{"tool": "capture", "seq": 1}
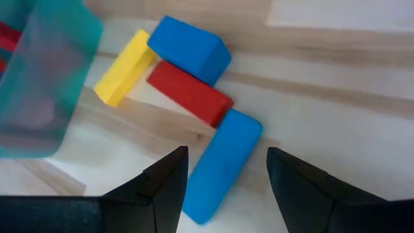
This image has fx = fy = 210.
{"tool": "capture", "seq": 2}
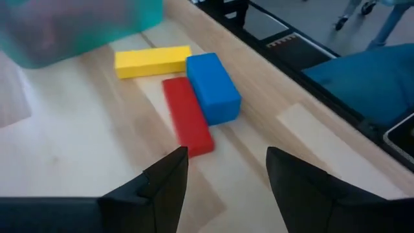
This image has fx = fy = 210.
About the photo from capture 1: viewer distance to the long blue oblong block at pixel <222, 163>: 13 centimetres.
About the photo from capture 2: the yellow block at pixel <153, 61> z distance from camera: 21 centimetres.
